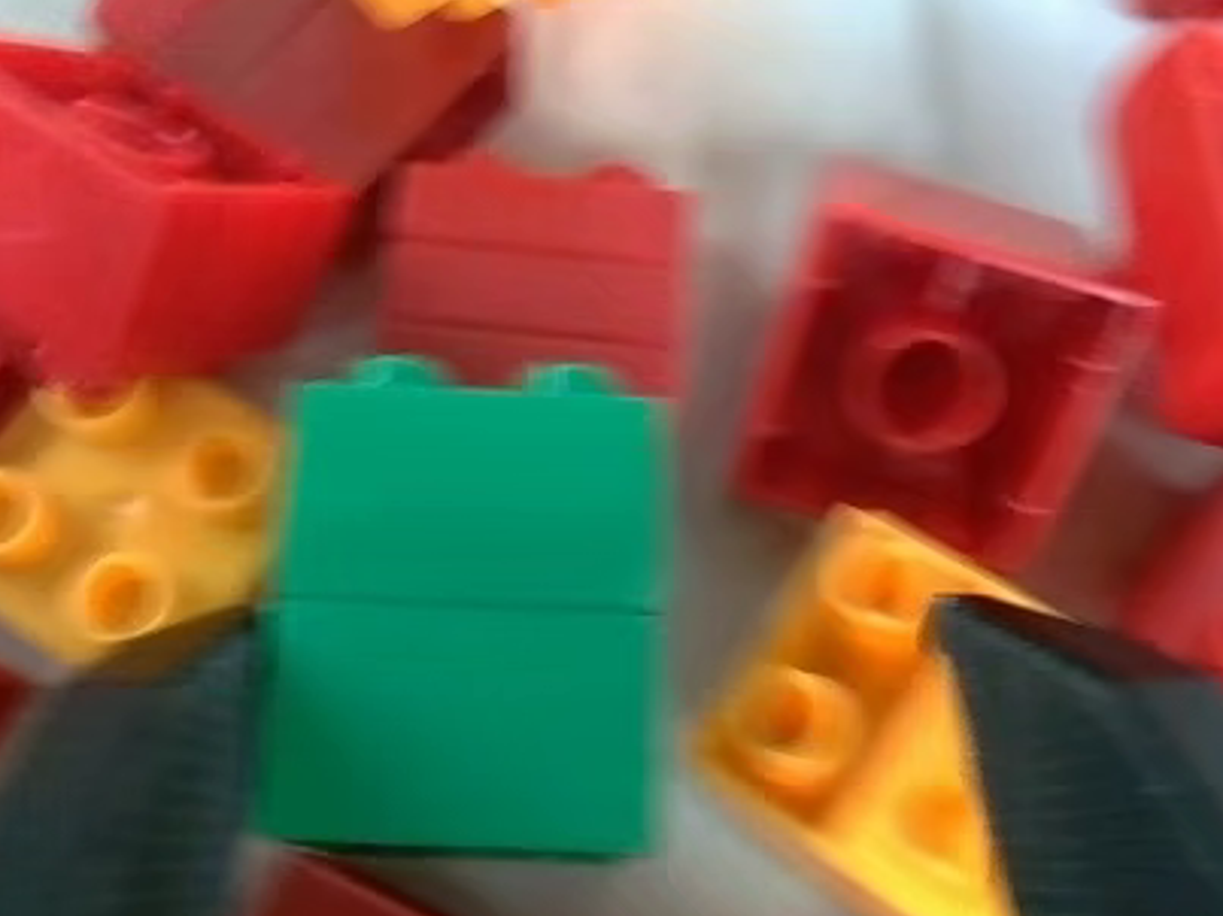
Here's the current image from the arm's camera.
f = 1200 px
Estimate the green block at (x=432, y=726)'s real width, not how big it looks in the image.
Approx. 1.9 cm.
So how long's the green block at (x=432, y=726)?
Approx. 3.1 cm.
